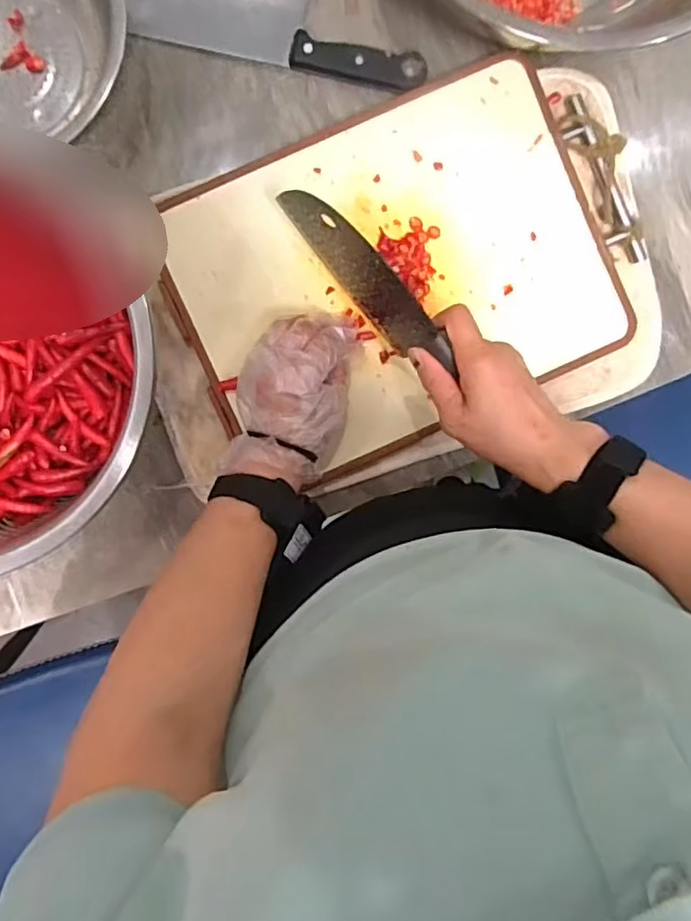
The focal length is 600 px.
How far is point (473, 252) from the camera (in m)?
0.48
